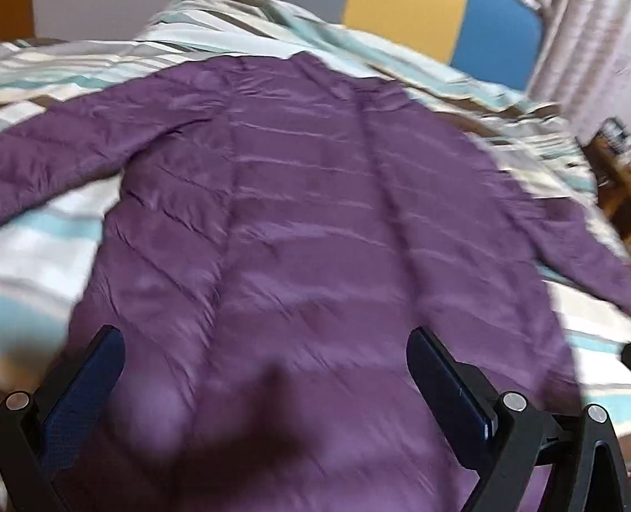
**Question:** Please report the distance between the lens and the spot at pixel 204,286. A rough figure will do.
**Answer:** The camera is 0.19m from the spot at pixel 204,286.

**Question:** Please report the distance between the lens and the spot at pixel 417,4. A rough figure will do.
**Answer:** The camera is 0.81m from the spot at pixel 417,4.

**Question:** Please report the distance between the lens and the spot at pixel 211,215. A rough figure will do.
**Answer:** The camera is 0.23m from the spot at pixel 211,215.

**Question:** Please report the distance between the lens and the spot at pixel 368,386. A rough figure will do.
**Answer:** The camera is 0.18m from the spot at pixel 368,386.

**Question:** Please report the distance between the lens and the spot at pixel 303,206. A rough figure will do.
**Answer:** The camera is 0.27m from the spot at pixel 303,206.

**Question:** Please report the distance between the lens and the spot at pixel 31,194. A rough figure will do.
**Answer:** The camera is 0.20m from the spot at pixel 31,194.

